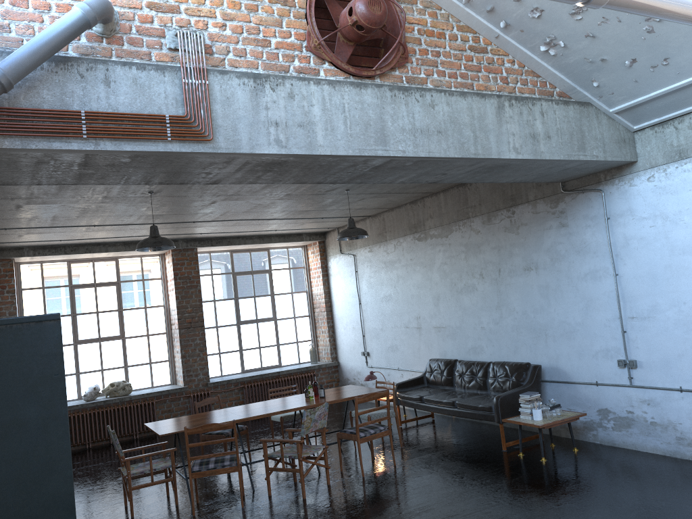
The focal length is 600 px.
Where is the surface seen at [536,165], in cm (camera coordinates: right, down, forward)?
(209, -103, 655)

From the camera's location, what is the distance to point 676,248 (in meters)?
6.66

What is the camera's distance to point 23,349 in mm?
3380

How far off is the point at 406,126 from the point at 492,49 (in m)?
1.57

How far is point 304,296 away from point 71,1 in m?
10.8

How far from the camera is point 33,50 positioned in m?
3.86

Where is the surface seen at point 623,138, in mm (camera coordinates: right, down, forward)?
(3203, -1393, 6919)

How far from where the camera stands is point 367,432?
7.62 m

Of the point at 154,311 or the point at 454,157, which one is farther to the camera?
the point at 154,311

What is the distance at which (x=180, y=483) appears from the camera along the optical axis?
8099mm

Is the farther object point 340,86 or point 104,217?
point 104,217

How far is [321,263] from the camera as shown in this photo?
14.2 metres

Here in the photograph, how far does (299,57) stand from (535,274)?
496 centimetres

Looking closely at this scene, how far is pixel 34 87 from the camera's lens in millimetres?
4053

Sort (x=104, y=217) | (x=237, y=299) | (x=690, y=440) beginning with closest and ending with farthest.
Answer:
(x=690, y=440), (x=104, y=217), (x=237, y=299)

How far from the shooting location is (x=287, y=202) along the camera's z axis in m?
9.74

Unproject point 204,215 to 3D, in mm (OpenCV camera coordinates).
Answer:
(-2390, -736, 10117)

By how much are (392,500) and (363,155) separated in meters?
3.72

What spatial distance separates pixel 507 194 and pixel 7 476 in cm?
736

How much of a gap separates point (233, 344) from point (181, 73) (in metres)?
9.96

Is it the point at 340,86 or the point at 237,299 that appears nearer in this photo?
the point at 340,86

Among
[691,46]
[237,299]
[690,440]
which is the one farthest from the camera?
[237,299]

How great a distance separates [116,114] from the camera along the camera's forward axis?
426 centimetres
